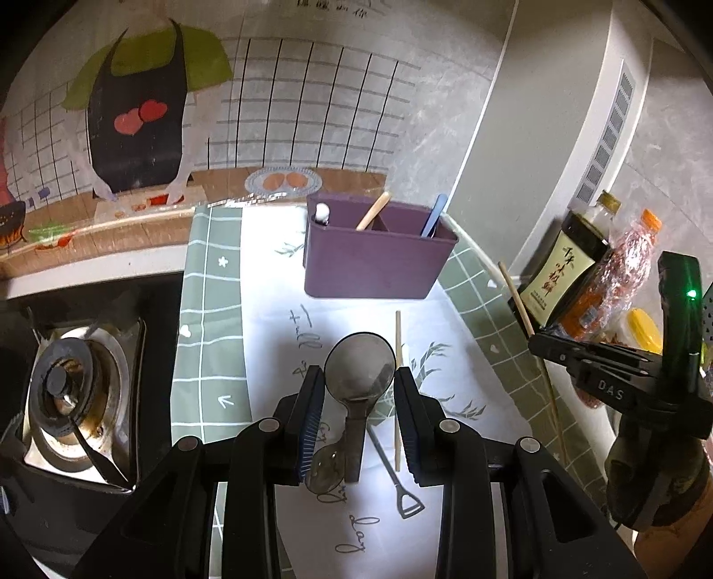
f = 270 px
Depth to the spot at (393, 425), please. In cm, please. 25.1 cm
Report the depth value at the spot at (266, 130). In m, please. 0.304 m
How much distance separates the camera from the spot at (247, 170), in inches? 13.3 in
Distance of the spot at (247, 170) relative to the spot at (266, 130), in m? 0.065 m
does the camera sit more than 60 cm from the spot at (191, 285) no
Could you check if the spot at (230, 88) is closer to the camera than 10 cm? no
